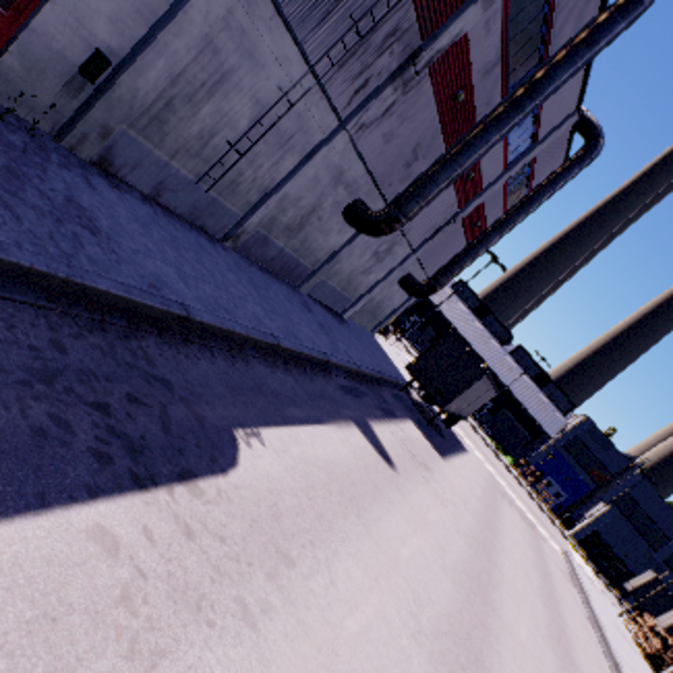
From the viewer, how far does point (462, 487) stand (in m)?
28.8

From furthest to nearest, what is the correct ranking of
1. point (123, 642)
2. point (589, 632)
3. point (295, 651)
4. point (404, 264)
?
point (404, 264), point (589, 632), point (295, 651), point (123, 642)

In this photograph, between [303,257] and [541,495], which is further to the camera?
[541,495]

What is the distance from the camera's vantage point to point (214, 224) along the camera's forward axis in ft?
64.4

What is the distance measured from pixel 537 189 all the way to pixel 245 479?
104 ft

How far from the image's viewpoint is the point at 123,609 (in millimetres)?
5062

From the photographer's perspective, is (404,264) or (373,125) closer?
(373,125)

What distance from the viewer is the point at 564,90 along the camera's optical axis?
31.1m

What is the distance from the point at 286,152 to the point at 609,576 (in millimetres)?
63666

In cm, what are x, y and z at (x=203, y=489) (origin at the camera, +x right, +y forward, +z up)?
(-165, 786, -190)

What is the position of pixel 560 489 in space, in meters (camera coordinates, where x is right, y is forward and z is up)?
(25.46, 78.64, -18.14)

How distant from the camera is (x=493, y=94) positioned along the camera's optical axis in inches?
1029

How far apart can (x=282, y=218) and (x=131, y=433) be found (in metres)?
15.8

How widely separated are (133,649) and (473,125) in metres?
25.6

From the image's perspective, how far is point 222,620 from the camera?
20.2 ft

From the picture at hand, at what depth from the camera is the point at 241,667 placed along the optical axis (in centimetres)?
584

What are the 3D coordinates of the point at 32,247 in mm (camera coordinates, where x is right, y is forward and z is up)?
(-3843, 8079, 1095)

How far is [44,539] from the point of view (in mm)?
4885

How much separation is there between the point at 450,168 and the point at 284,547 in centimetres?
1855

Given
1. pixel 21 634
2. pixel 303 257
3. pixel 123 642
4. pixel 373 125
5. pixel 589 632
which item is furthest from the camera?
pixel 589 632

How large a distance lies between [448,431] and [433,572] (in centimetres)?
2889

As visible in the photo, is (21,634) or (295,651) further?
(295,651)

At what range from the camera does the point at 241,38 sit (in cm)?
1442
